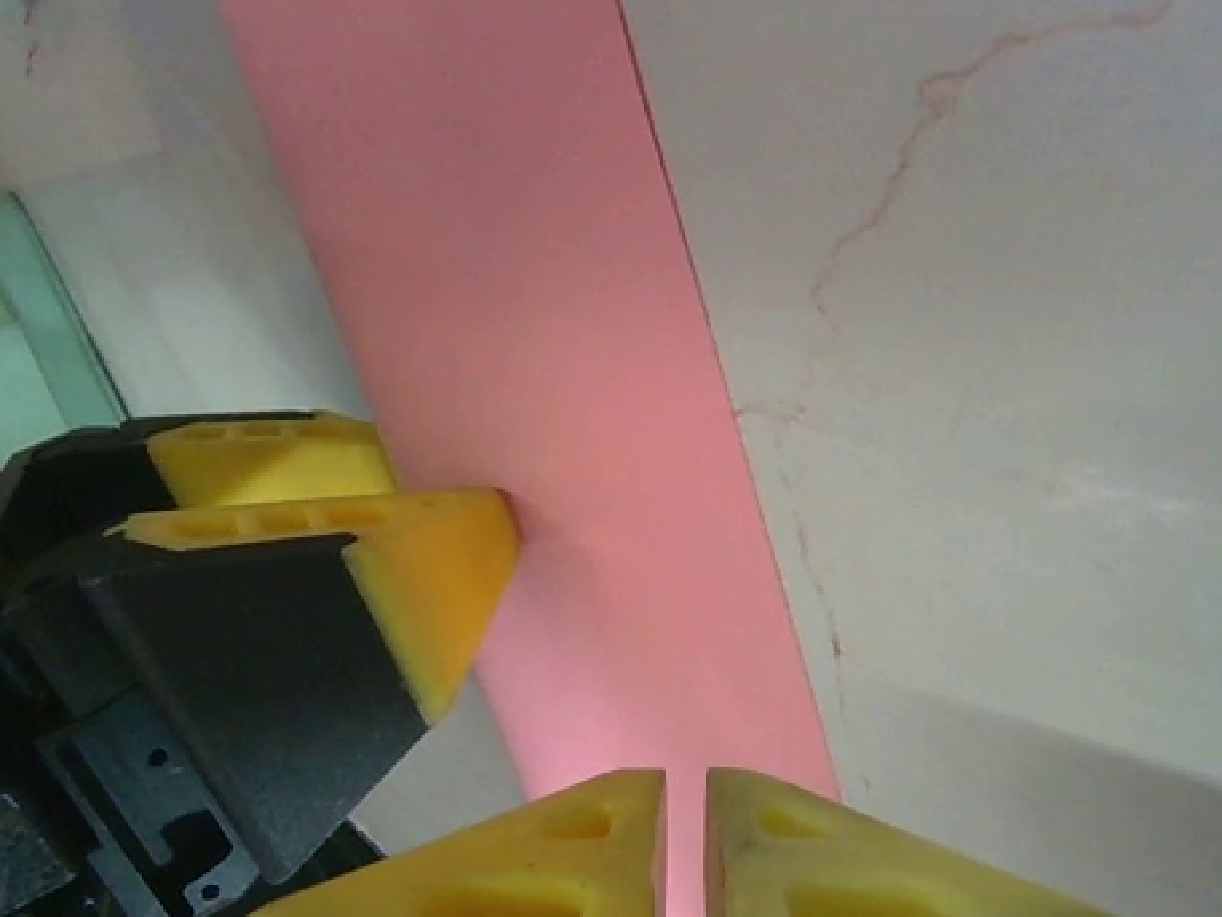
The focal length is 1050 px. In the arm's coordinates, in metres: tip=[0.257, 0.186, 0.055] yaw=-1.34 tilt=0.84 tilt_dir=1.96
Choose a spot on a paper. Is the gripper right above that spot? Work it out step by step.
Paper: at (546, 335)
Spot straight below the gripper: (983, 591)
Offset right in the picture ≈ -0.083 m
Offset up in the picture ≈ 0.000 m
Picture right, in the arm's axes = (cos(yaw), sin(yaw)) = (cos(-1.34), sin(-1.34)) = (0.229, -0.973)
Picture up, in the arm's axes = (-sin(yaw), cos(yaw)) = (0.973, 0.229)
Move = offset right × picture right + offset up × picture up = -0.083 × (0.229, -0.973) + 0.000 × (0.973, 0.229) = (-0.019, 0.081) m
New position = tip + move = (0.257, 0.186) + (-0.019, 0.081) = (0.238, 0.267) m
Distance to move = √((-0.019)² + 0.081²) = 0.083 m
Lined up (within 0.02 m)? 0.083 ≥ 0.02, so no
